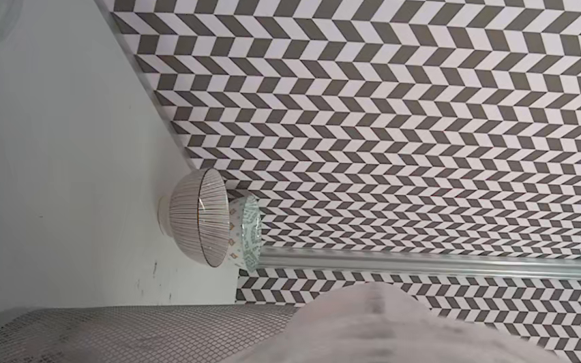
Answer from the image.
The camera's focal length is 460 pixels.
the spot at [102, 202] range from camera ... 50.5 cm
Euclidean distance the spot at [537, 355] to the spot at [102, 202] ... 48.5 cm
the spot at [108, 103] depth (from camera) ... 52.3 cm
range the spot at [463, 242] to the spot at [178, 165] ... 48.4 cm
depth separation the spot at [537, 355] to the spot at [510, 122] ... 45.6 cm
